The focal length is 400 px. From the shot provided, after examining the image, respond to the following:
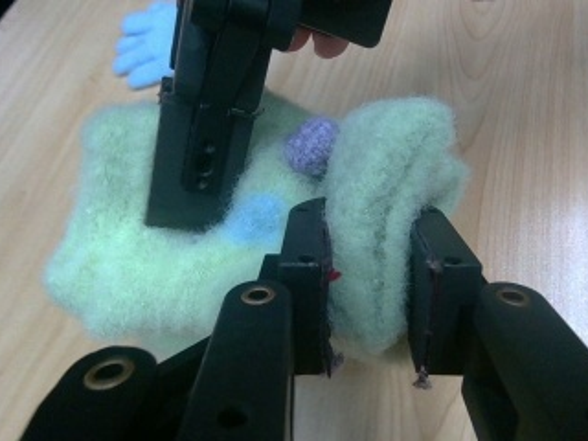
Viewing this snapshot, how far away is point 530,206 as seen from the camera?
6.46 inches

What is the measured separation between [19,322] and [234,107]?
0.731 ft

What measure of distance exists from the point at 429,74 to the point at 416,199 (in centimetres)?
15.5

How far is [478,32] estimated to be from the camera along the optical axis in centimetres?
21.6

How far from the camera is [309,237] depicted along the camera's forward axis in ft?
0.269

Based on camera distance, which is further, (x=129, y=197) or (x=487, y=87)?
(x=487, y=87)

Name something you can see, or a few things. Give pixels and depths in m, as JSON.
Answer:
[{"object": "fluffy pale green glove", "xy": [214, 241], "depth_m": 0.101}]

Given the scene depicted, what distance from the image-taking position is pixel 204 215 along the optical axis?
0.101m

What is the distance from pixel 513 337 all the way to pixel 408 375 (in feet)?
0.342

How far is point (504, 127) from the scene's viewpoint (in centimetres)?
18.5

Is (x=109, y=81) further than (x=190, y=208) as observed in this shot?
Yes

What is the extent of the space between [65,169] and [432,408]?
0.273 meters

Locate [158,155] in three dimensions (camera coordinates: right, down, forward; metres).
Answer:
(-0.030, -0.015, 0.092)

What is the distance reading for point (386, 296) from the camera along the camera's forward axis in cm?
8.7

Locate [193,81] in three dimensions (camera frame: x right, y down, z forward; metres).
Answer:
(-0.019, -0.027, 0.079)

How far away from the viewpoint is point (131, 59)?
0.309 metres

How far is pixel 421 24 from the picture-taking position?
234 mm

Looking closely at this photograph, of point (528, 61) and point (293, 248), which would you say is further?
point (528, 61)
